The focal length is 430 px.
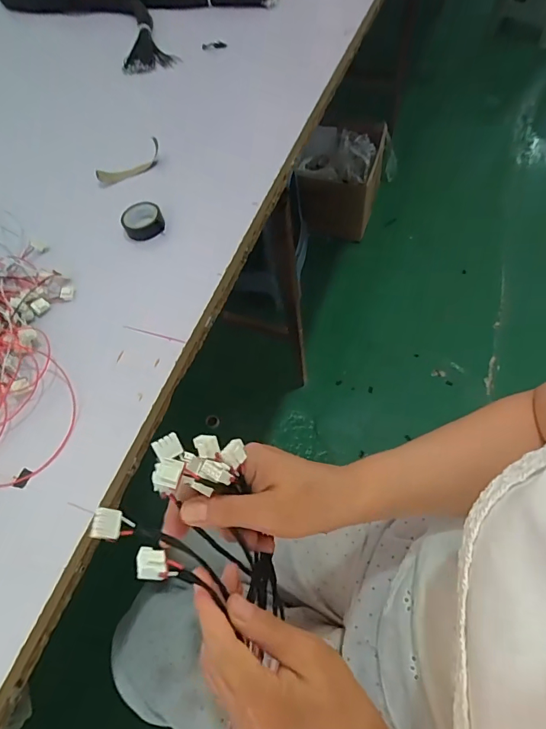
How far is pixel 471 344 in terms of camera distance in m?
2.195

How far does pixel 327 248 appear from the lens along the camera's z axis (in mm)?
1625

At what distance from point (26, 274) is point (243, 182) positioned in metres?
0.833

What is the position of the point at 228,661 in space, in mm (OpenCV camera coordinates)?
(-27, 176, 257)

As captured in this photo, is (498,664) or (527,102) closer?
(498,664)

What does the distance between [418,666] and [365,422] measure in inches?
36.33

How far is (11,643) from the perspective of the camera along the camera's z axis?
460mm

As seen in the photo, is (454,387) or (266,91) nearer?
(266,91)

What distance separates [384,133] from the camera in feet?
4.960

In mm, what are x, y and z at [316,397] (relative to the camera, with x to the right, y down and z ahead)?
(130, 100, 1298)

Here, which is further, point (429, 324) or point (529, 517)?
point (429, 324)

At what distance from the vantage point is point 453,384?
4.108ft

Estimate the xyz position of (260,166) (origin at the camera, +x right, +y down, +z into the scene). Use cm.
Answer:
(-3.5, -54.2, 118.5)

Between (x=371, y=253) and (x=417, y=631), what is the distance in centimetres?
157.9

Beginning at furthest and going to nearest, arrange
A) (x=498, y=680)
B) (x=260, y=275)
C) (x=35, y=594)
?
(x=260, y=275) → (x=35, y=594) → (x=498, y=680)

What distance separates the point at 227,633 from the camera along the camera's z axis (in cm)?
26.6

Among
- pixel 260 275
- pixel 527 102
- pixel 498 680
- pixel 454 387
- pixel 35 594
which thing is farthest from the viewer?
pixel 527 102

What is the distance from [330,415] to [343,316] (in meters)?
0.760

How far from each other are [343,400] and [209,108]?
0.831 metres

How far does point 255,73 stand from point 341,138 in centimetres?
83.0

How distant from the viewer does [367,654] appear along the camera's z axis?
40.0cm

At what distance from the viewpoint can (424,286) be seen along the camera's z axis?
6.502ft

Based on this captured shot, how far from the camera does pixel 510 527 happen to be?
0.238 meters
